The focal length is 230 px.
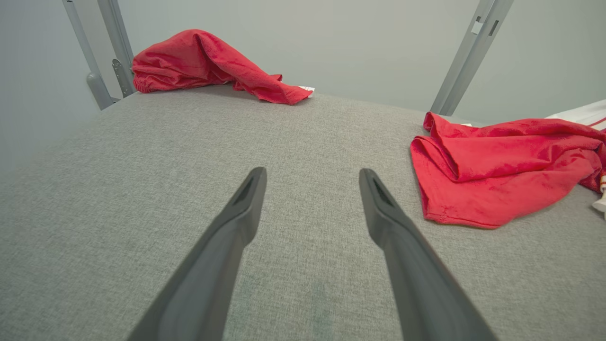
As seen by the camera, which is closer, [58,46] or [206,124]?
[206,124]

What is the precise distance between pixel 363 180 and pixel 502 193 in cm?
20.7

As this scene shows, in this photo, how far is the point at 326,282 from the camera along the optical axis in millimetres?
159

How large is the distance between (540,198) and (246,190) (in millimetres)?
278

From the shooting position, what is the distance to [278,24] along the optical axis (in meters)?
0.614

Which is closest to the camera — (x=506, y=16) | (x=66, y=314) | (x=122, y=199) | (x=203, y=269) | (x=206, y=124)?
(x=203, y=269)

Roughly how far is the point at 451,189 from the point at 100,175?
339mm

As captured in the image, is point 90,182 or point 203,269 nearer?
point 203,269

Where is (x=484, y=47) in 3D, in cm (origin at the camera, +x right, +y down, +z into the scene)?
(46.1, -29.4, 56.5)

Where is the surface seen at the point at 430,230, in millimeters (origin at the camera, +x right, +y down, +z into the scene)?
(109, 57, 195)

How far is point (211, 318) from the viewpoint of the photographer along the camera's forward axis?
5.8 cm

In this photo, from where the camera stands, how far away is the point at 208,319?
2.23 inches

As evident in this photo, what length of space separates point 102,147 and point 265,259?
224mm

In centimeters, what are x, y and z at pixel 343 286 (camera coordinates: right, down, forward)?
(2.9, 8.5, 15.8)

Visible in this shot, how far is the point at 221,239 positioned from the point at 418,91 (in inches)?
28.55

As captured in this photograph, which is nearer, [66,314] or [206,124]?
[66,314]

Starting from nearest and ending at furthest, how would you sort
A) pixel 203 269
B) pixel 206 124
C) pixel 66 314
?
pixel 203 269
pixel 66 314
pixel 206 124

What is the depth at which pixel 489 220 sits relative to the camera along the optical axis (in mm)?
200

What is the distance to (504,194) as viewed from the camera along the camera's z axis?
0.216 m

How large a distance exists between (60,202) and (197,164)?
0.116m

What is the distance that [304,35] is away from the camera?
2.033 ft

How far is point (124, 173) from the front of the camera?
0.217m

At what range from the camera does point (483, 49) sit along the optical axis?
567mm
